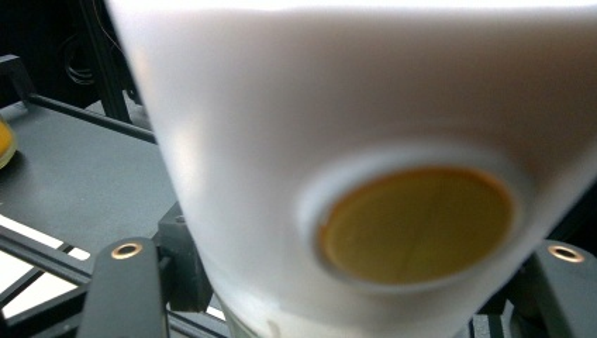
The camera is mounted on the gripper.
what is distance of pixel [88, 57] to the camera 153.2 cm.
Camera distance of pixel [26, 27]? 135.8 cm.
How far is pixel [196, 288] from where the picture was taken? 7.9 cm.
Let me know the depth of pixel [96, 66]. 155.8 cm.
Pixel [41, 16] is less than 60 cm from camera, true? Nope.
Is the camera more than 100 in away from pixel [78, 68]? Nope.
